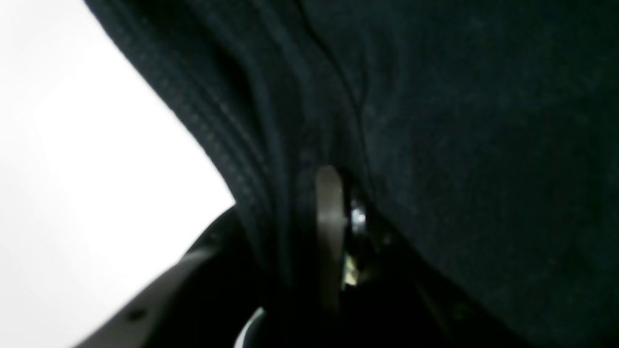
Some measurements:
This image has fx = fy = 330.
Q: How far from the camera would you say the spot at pixel 132,248 is? Round it. Reply in plain English.
A: That's 5 inches.
Q: I'm trying to figure out if the spot at pixel 74,131 or the spot at pixel 340,250 is closer to the camera. Which? Reply in plain English.
A: Closer: the spot at pixel 340,250
Q: which is deeper the spot at pixel 262,252 or the spot at pixel 27,140
Reply in plain English.
A: The spot at pixel 27,140 is the farther one.
Q: the depth at the spot at pixel 79,230? Round it. Reply in plain English.
A: Close to 6 inches.
